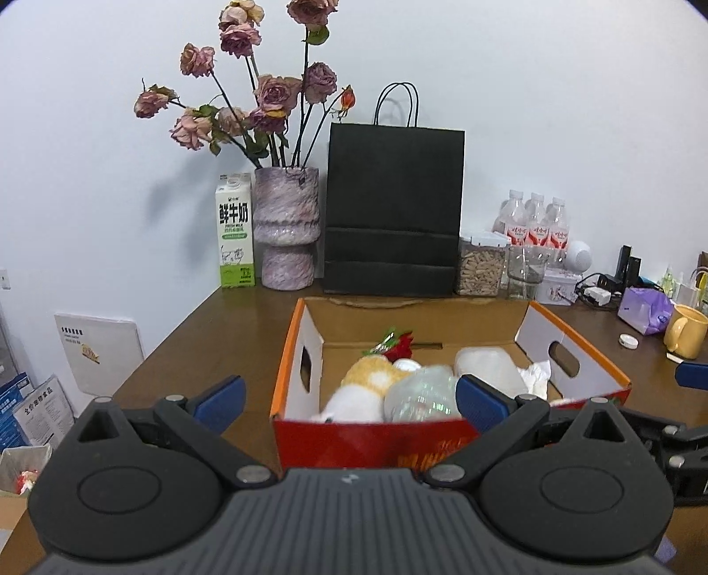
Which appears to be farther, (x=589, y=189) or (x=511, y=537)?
(x=589, y=189)

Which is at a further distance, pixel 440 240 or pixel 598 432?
pixel 440 240

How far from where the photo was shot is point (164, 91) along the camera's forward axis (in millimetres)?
444

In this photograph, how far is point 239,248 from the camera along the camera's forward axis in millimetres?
633

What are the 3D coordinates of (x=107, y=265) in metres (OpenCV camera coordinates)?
(-0.694, -0.087, 0.753)

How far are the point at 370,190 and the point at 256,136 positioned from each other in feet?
0.787

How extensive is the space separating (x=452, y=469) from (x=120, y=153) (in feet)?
3.110

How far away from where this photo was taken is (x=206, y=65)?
0.419 m

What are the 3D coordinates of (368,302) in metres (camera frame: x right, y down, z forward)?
(0.023, 0.008, 0.424)

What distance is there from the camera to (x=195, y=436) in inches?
2.81

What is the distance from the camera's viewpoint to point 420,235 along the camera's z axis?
599 mm

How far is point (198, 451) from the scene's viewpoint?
0.065m

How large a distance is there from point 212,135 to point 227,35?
0.190m

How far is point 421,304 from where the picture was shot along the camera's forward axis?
42.3 centimetres

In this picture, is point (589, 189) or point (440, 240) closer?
point (440, 240)

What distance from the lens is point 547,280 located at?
0.602m

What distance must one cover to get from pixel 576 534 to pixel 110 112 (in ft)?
3.395

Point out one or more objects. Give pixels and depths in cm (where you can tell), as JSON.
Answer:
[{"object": "small white cap", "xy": [406, 364]}, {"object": "open red-and-orange cardboard box", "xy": [291, 349], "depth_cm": 29.8}, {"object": "milk carton", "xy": [235, 236], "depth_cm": 62.3}, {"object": "crumpled clear iridescent plastic wrap", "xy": [421, 396]}, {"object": "black paper bag", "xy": [393, 212], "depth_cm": 59.0}, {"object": "yellow-and-white plush toy", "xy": [363, 389], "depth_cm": 26.9}]
